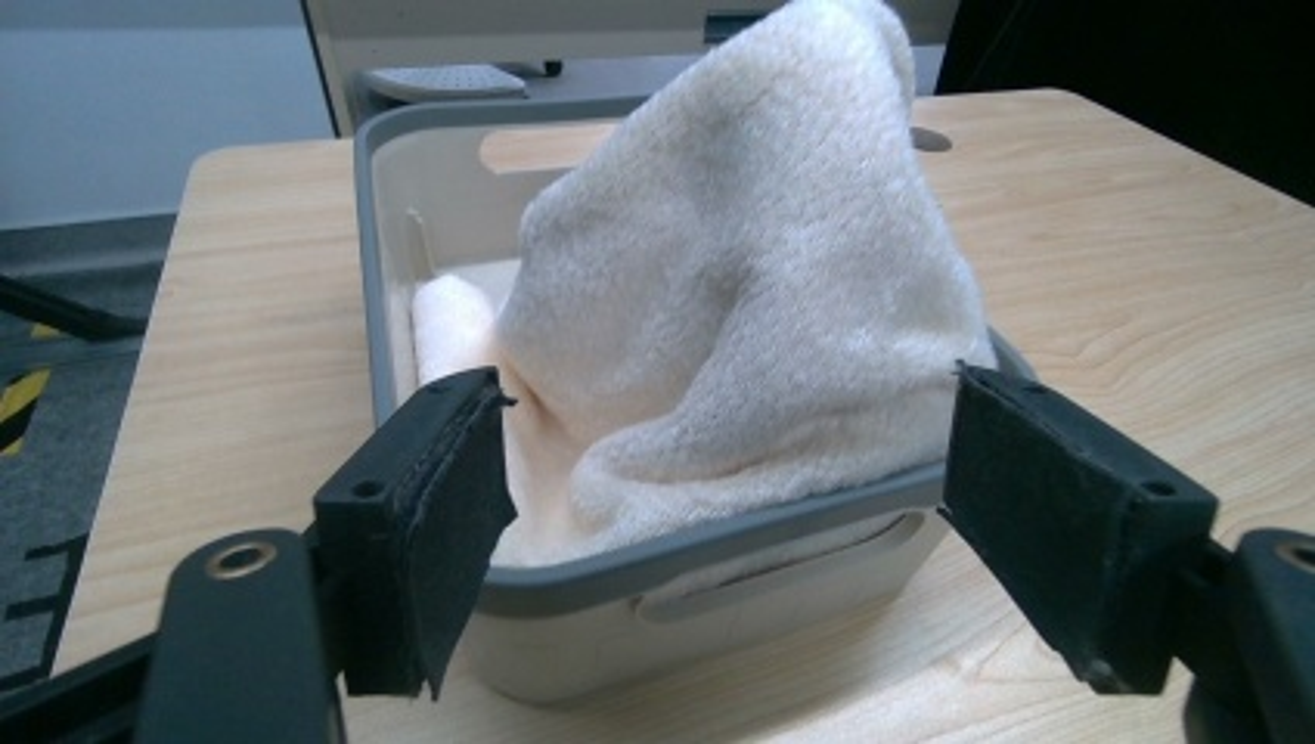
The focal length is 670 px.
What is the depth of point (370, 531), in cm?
6.6
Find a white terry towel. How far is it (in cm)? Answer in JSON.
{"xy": [742, 320], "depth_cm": 15.5}
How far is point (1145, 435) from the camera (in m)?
0.32
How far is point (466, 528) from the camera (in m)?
0.08
